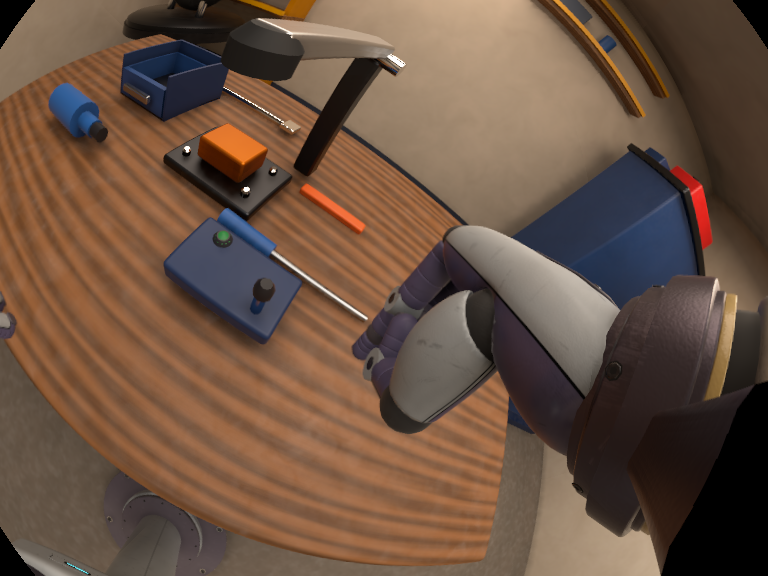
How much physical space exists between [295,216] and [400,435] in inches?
19.53

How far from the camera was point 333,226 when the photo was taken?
1.996ft

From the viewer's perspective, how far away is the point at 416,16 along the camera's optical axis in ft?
4.71

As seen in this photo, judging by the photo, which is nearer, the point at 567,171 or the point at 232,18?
the point at 232,18

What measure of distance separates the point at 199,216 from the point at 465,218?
8.999ft

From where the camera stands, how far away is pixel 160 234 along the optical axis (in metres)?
0.36

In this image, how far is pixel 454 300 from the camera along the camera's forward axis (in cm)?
8.6

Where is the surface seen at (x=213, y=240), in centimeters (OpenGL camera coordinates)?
(-26.2, 7.3, -35.9)

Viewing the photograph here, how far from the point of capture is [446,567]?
1.02 m

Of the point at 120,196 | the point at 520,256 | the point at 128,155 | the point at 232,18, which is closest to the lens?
the point at 520,256

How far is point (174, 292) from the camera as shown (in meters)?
0.34

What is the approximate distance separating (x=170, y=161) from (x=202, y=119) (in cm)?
22.7

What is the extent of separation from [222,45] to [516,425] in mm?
4853

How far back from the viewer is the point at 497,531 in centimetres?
133.7

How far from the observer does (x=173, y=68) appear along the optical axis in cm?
47.7

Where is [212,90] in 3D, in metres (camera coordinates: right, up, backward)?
(-0.487, 0.561, -0.520)

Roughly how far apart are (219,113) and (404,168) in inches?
88.31

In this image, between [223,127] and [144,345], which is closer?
[144,345]

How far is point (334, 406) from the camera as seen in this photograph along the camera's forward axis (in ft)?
1.38

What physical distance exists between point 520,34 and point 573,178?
1.44 metres

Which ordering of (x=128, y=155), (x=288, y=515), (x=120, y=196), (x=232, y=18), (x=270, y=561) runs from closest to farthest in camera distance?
(x=288, y=515) < (x=120, y=196) < (x=128, y=155) < (x=270, y=561) < (x=232, y=18)

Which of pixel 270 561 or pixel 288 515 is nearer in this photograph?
pixel 288 515

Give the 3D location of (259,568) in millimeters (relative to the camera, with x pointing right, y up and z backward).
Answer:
(-537, -1211, -631)
